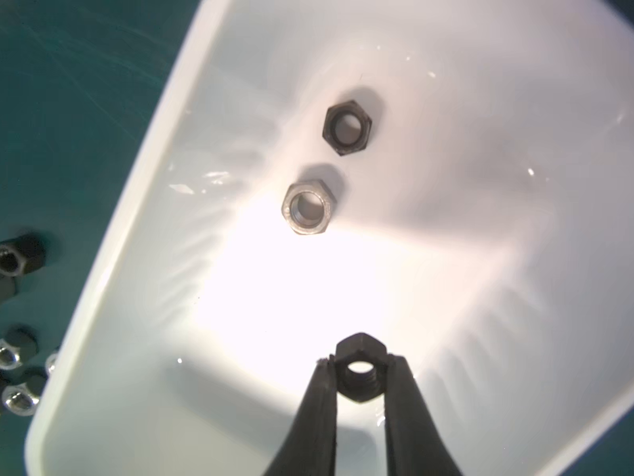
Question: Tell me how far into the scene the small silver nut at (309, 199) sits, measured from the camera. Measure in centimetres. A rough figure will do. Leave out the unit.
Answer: 13

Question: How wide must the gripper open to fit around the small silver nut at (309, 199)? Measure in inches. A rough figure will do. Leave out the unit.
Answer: 1

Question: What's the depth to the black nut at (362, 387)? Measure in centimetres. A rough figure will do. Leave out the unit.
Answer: 9

